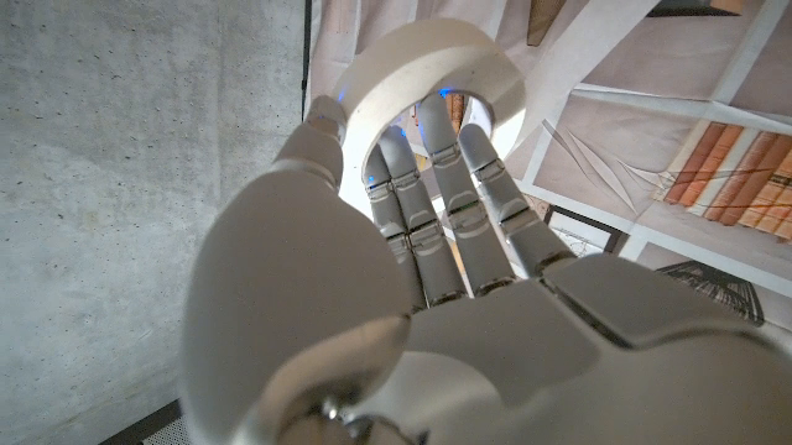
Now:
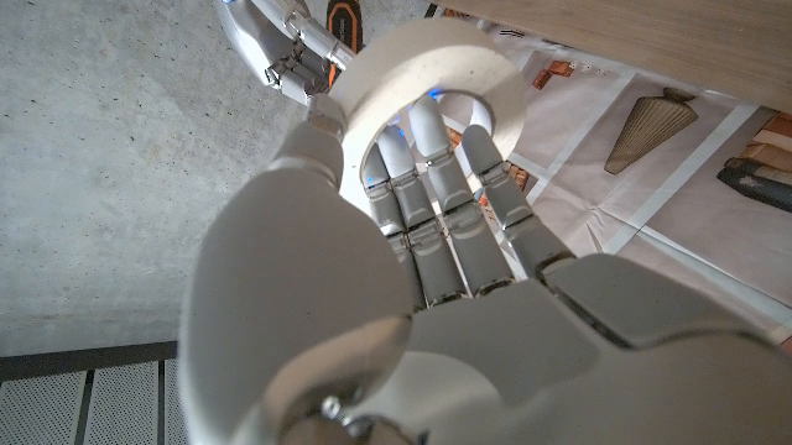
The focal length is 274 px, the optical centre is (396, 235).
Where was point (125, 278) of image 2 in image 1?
[127, 351]
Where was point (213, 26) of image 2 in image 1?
[85, 58]
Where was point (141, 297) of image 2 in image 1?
[152, 361]
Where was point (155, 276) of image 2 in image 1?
[155, 336]
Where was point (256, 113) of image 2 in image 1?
[177, 134]
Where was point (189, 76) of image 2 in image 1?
[87, 124]
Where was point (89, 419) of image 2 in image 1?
out of view
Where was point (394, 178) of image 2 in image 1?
moved
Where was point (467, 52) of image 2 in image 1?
moved
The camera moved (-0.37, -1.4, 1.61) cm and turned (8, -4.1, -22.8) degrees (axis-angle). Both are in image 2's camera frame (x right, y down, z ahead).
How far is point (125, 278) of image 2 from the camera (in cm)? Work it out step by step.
Same point in image 1: (127, 351)
Lens distortion: small, but non-square pixels can throw off triangulation
Depth by eye ≈ 95.8 cm
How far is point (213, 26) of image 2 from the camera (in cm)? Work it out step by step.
Same point in image 1: (85, 58)
Lens distortion: small, but non-square pixels can throw off triangulation
Depth by eye ≈ 68.1 cm
